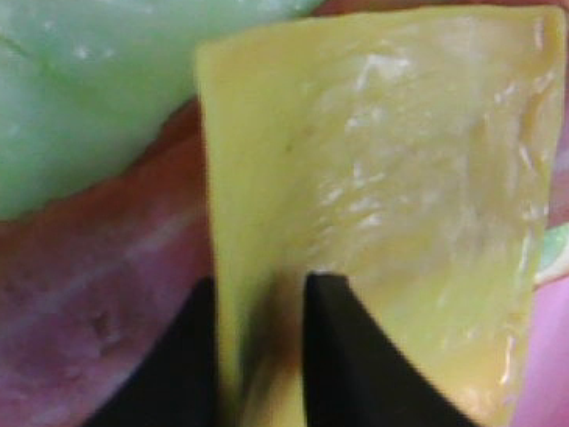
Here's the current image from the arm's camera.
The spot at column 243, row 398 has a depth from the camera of 0.112 m.
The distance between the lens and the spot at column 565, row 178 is 0.139 m.
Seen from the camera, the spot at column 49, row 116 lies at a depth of 0.118 m.
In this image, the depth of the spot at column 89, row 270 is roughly 0.117 m.
